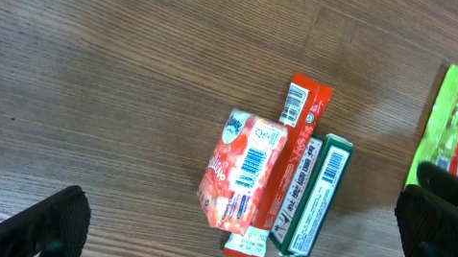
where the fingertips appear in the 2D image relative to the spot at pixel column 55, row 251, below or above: above
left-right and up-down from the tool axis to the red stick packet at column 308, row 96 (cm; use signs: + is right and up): [5.2, -4.1]
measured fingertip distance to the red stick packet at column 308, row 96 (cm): 16.7
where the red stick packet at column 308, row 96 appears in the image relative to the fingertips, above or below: above
